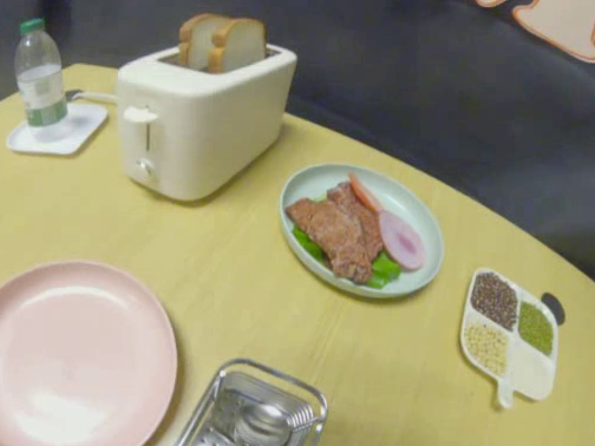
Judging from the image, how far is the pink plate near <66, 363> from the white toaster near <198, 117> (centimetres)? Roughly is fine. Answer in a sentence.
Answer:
I'd say 29 cm.
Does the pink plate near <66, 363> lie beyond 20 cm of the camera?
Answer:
yes
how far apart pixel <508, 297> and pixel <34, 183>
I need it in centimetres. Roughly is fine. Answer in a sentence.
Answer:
The distance is about 64 cm.
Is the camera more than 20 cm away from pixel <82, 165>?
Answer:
yes
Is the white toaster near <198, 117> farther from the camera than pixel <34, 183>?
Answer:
no
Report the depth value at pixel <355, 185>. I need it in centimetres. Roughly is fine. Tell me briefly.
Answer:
Roughly 48 cm from the viewpoint.
